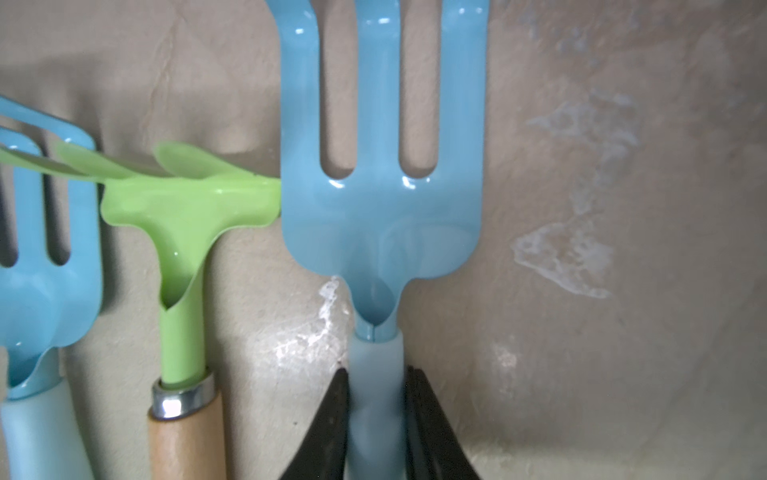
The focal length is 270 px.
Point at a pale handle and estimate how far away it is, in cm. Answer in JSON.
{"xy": [375, 419], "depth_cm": 8.1}
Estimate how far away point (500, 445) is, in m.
0.099
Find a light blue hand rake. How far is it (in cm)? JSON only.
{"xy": [381, 216], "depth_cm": 8.8}
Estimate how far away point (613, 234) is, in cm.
8.6
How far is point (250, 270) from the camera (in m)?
0.104
